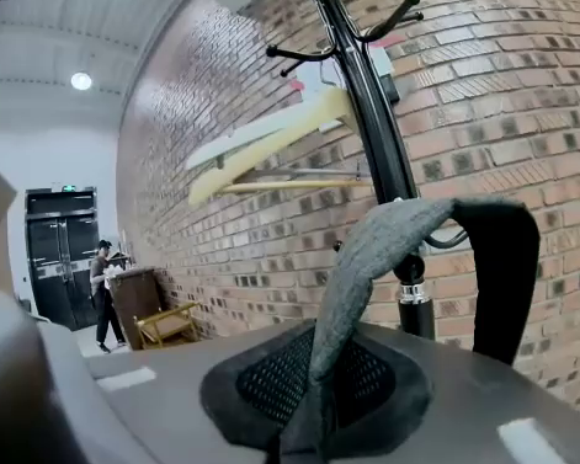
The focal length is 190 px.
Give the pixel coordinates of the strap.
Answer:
(363,275)

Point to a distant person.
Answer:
[102, 287]

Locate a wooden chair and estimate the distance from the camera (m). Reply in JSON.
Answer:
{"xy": [173, 324], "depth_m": 1.108}

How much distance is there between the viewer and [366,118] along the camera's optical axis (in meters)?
0.215

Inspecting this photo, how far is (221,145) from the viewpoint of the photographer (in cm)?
18.9

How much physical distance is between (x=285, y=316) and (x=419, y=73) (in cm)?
91.8

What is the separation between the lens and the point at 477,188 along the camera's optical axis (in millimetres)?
289

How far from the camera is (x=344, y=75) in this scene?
229mm

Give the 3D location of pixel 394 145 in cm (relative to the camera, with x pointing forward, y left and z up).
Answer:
(19.7, -12.8, 11.0)

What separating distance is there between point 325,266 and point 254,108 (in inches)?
26.87

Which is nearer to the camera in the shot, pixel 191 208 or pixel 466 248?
pixel 466 248

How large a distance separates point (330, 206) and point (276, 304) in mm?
447

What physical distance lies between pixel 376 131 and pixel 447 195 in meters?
0.291

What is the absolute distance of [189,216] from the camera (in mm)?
1112

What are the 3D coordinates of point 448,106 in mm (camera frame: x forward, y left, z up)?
(298, -373, 314)

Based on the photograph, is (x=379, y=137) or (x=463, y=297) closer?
(x=379, y=137)

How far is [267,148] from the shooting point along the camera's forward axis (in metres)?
0.202

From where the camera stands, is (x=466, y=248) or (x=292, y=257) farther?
(x=292, y=257)

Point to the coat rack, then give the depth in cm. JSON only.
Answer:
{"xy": [370, 102], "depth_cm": 20.5}

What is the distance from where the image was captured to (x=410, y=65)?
333 millimetres

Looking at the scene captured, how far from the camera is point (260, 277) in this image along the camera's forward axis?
0.757 meters
